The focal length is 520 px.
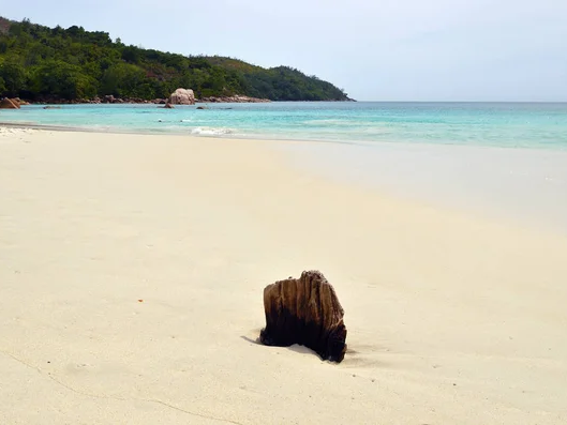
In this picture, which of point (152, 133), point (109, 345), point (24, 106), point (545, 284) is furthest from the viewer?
point (24, 106)

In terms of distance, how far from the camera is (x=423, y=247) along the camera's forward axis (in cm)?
526

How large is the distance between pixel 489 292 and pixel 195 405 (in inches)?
108

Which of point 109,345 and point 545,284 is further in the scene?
point 545,284

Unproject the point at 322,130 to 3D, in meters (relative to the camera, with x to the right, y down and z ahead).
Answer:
(1.97, -4.22, 26.64)

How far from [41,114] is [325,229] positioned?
39.5 meters

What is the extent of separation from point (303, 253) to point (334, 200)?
269 cm

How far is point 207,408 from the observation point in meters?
2.16

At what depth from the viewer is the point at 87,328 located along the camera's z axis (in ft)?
9.57

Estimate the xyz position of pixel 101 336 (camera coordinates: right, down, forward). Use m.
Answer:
(-0.99, 0.68, 2.82)

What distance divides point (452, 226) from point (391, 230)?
2.71 feet

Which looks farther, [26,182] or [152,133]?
[152,133]

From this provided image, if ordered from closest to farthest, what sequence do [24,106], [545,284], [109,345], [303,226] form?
[109,345]
[545,284]
[303,226]
[24,106]

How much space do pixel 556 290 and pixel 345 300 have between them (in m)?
1.75

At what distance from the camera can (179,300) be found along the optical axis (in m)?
3.51

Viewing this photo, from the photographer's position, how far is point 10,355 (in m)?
2.48

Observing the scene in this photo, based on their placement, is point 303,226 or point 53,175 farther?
point 53,175

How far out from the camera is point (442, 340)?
3.20m

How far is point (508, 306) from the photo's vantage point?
150 inches

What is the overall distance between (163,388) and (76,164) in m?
8.85

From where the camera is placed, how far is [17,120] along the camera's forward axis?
28.7 metres

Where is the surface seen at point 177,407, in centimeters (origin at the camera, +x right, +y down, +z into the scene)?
(-44, 81, 215)

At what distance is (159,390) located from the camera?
2.28m
